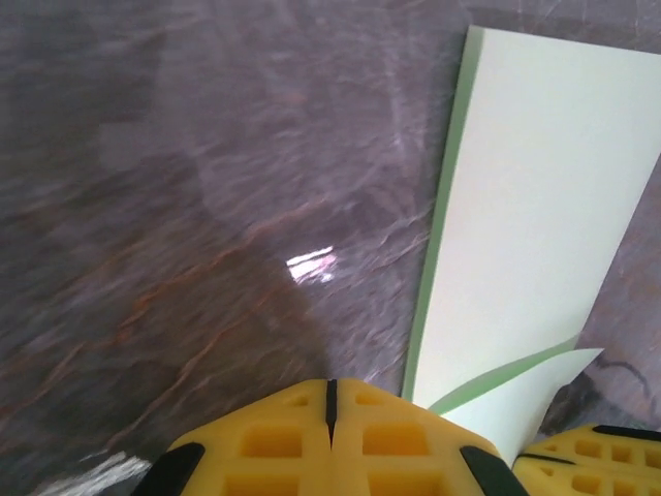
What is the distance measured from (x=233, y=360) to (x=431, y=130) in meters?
0.060

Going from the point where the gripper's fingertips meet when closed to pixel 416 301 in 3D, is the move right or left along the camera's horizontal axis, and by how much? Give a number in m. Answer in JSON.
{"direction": "right", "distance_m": 0.021}

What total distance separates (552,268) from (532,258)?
14 mm

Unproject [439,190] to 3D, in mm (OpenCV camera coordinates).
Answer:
(25, -13, 90)

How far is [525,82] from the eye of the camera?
0.091 metres

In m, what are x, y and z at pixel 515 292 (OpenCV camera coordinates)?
(0.059, 0.014, 0.126)

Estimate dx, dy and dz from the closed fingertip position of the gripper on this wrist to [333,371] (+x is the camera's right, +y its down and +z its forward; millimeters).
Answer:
(1, -6, 1)

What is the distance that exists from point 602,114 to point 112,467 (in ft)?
0.476

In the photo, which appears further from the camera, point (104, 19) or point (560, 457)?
point (560, 457)

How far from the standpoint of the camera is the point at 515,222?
0.111m

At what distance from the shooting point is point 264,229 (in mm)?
70

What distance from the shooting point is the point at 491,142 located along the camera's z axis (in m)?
0.093

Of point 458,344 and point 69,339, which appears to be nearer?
point 69,339

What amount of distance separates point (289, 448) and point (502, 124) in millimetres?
82

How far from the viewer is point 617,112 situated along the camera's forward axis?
0.116m

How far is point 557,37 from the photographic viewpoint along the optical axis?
91 millimetres

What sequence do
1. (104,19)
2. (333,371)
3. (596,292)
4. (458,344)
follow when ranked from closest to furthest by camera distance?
(104,19), (333,371), (458,344), (596,292)

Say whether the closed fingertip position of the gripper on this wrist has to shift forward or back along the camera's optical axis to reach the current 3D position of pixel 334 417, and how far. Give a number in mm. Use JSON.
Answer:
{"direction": "back", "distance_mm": 22}

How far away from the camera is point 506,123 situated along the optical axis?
0.093 m

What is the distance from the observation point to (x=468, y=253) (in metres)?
0.105

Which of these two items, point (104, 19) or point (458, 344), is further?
point (458, 344)

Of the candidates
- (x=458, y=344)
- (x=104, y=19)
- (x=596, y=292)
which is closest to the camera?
(x=104, y=19)

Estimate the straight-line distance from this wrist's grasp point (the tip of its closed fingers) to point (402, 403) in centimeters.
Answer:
2.2

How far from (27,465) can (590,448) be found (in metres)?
0.211

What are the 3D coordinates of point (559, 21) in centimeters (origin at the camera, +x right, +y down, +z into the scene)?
(5.2, -5.1, 8.9)

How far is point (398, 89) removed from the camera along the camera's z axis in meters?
0.074

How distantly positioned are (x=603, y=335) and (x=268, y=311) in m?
0.178
